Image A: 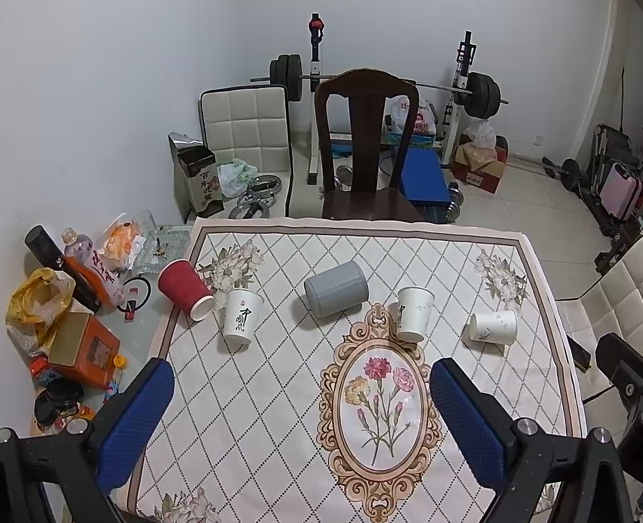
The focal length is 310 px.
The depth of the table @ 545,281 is 650 millimeters.
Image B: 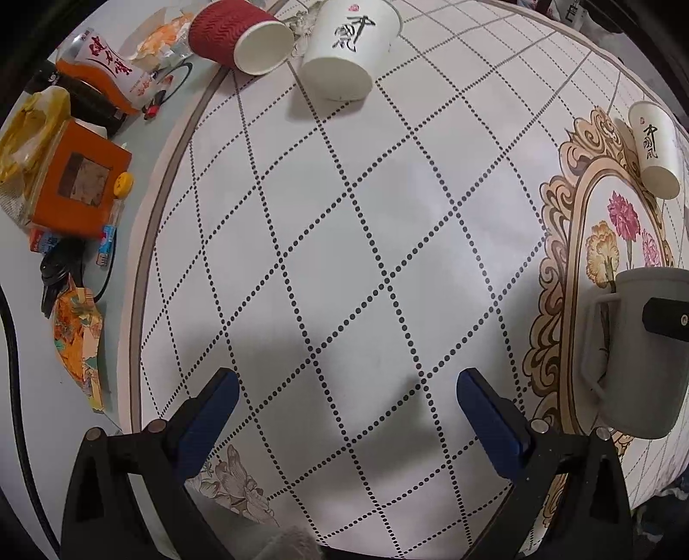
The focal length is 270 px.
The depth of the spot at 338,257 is 158 millimeters.
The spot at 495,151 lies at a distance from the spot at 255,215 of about 175 millimeters.
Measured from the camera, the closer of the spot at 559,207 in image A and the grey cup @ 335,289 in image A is the grey cup @ 335,289 in image A.
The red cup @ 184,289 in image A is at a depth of 552 millimeters.
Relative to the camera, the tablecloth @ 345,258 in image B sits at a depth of 157 millimeters.
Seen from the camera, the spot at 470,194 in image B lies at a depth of 146 millimeters.
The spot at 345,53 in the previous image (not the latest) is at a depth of 1766 millimeters.
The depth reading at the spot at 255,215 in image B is 170 millimeters.
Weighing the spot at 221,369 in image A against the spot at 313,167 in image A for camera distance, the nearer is the spot at 221,369 in image A.
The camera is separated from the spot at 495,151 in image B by 144 millimeters.
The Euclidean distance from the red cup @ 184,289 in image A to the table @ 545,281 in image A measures 843 millimeters.
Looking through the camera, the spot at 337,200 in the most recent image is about 161 millimeters away.
